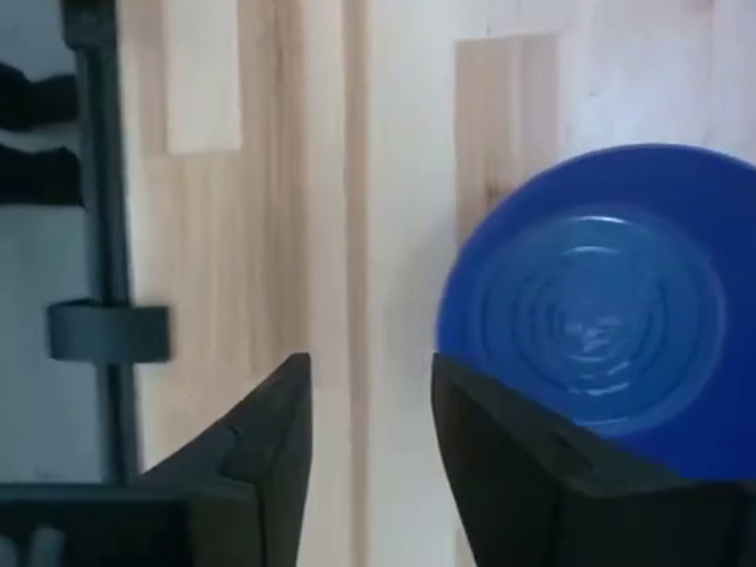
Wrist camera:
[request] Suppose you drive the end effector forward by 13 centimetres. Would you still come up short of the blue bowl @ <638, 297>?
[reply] no
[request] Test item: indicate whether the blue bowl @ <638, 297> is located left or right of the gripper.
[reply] Hmm, right.
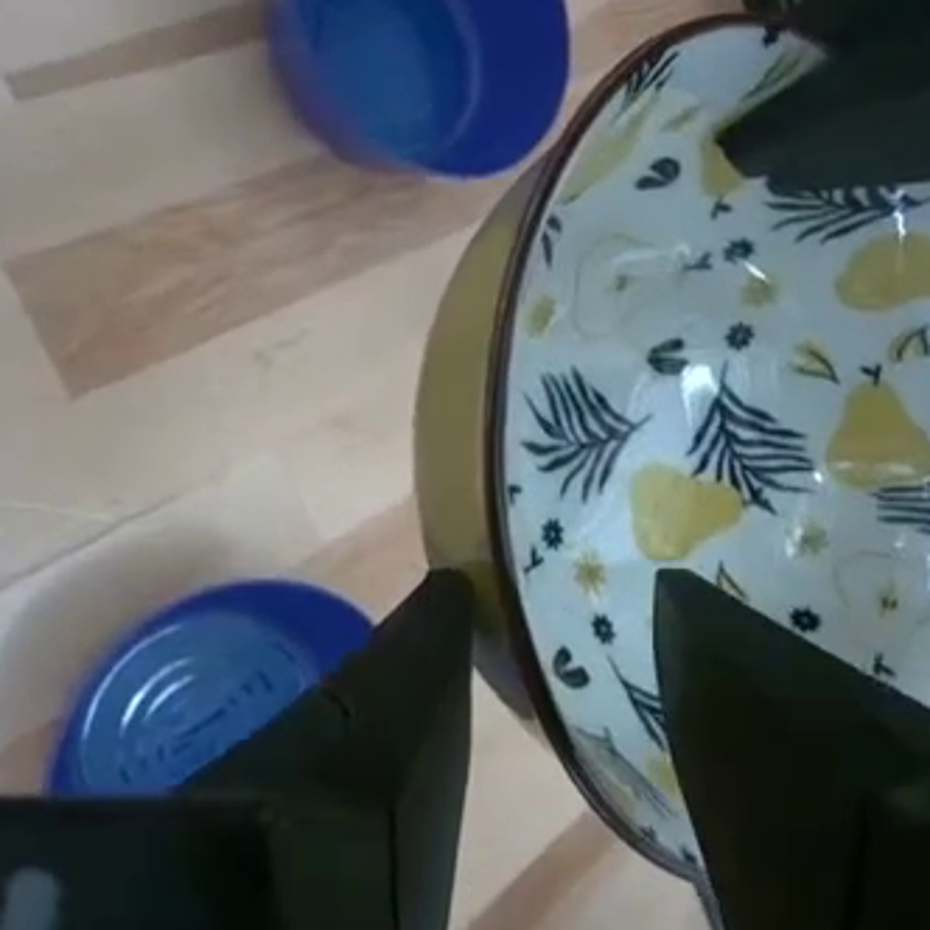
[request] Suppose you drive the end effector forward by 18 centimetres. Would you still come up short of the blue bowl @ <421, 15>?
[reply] yes
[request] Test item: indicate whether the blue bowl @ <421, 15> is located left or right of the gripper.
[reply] Hmm, left.
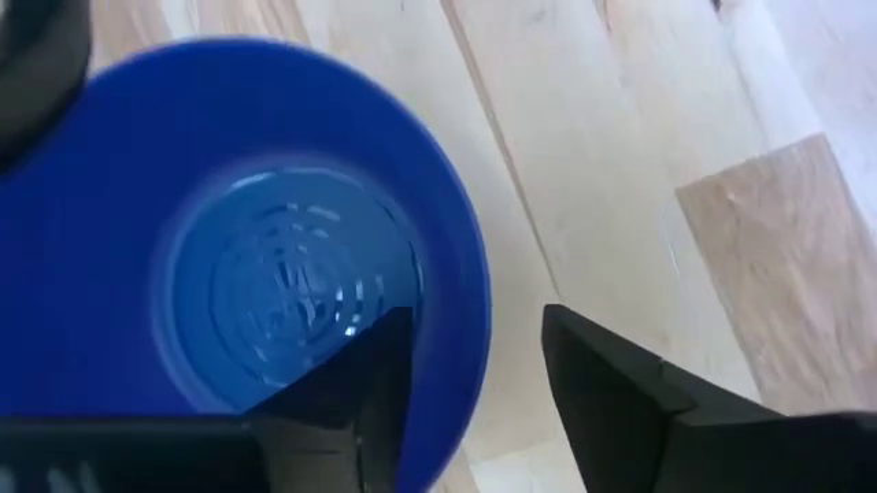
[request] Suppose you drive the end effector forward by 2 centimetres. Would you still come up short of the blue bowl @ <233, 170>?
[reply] yes
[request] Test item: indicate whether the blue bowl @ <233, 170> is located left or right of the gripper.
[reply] Hmm, left.
